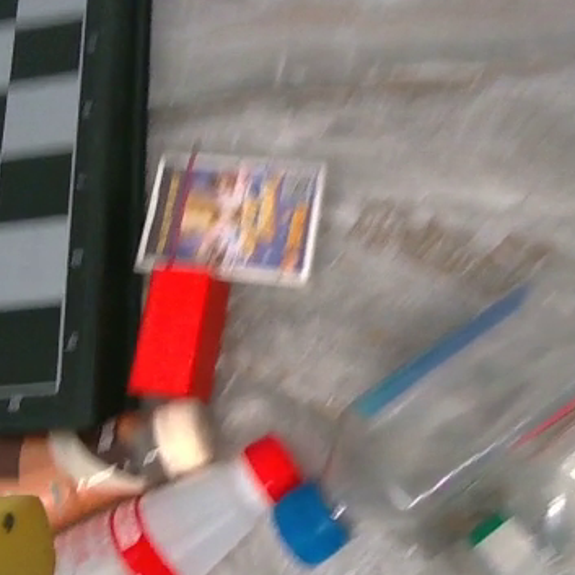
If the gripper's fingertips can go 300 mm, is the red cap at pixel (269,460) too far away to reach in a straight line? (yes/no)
no
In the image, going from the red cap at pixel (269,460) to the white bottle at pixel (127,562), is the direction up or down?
down
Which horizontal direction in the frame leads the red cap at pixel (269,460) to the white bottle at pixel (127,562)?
left
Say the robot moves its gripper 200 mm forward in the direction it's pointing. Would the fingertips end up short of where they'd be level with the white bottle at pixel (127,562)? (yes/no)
no
